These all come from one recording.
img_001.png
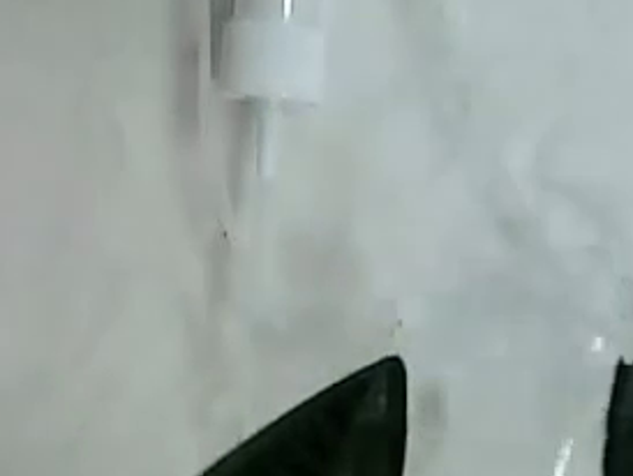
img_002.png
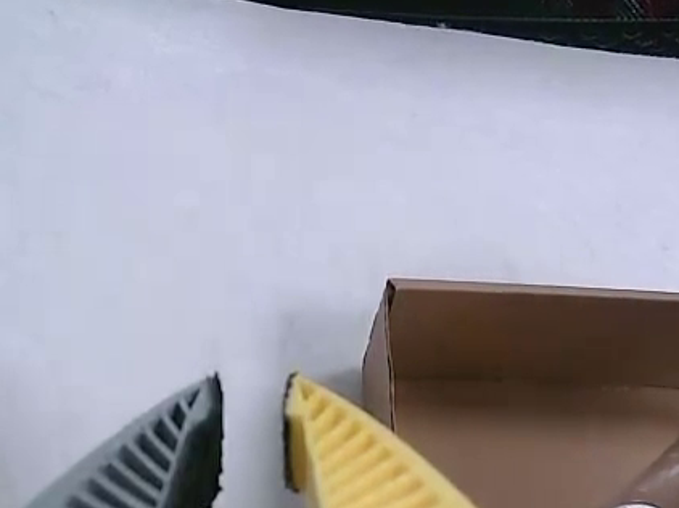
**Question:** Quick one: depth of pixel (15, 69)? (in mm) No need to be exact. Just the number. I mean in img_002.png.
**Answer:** 285

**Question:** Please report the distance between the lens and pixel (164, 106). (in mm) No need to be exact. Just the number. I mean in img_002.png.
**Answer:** 291

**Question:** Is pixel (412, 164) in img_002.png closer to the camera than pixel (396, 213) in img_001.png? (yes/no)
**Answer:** no

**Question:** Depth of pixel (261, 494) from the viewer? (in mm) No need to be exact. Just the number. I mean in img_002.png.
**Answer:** 219

